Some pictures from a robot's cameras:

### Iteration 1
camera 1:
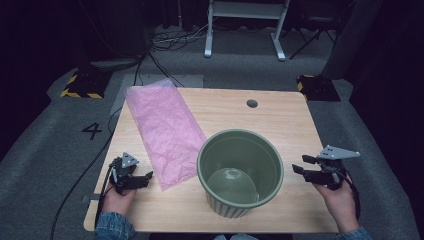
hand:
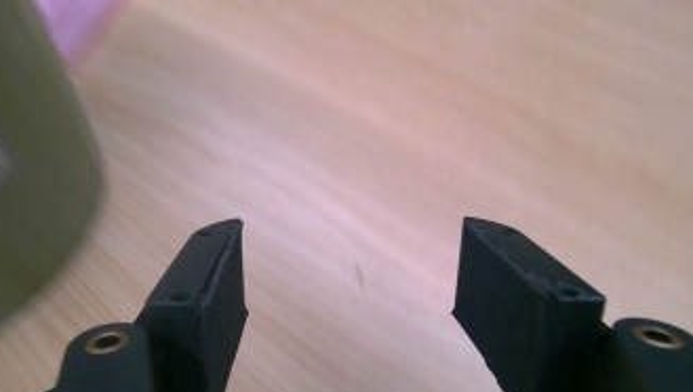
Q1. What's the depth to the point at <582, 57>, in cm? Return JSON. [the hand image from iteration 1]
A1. {"answer_cm": 30.4}


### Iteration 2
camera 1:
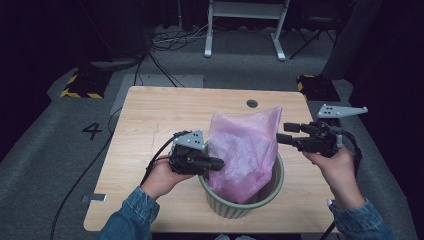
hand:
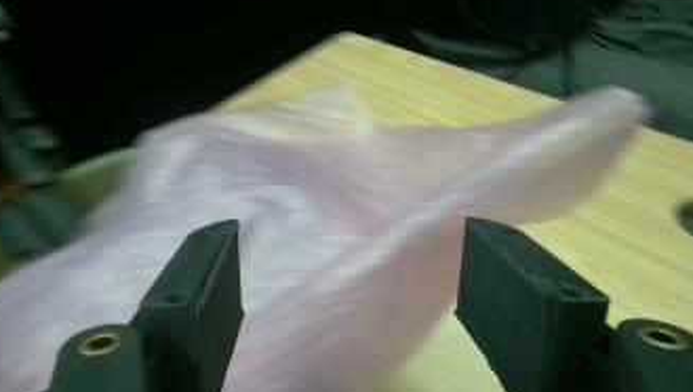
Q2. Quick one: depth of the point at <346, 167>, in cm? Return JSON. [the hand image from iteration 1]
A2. {"answer_cm": 24.3}

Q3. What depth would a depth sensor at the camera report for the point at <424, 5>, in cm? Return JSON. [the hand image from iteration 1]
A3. {"answer_cm": 32.9}


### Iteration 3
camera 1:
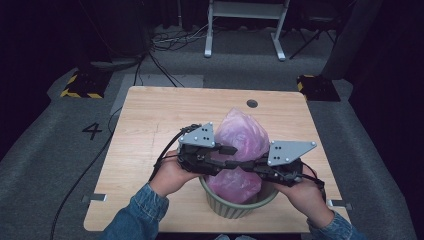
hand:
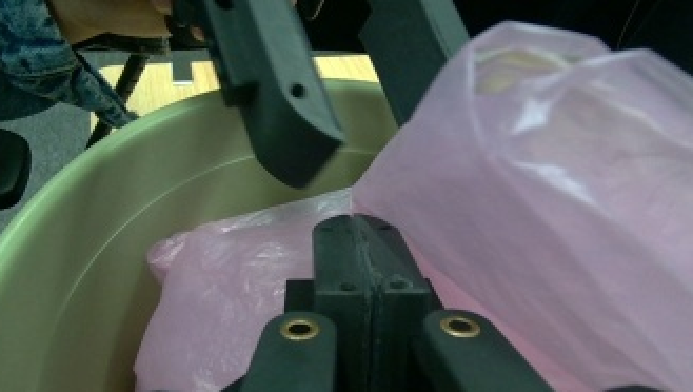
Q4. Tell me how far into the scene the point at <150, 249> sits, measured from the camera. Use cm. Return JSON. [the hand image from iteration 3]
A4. {"answer_cm": 17.0}

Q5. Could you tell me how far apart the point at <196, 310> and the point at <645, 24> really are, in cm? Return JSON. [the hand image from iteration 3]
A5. {"answer_cm": 170.2}

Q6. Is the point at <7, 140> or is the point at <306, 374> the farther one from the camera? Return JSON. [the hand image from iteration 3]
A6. {"answer": "point at <7, 140>"}

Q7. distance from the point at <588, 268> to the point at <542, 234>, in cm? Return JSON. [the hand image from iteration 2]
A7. {"answer_cm": 4.6}

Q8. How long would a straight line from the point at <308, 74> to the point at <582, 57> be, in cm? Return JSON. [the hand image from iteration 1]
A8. {"answer_cm": 17.4}

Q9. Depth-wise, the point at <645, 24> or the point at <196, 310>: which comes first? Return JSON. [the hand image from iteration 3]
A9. {"answer": "point at <196, 310>"}

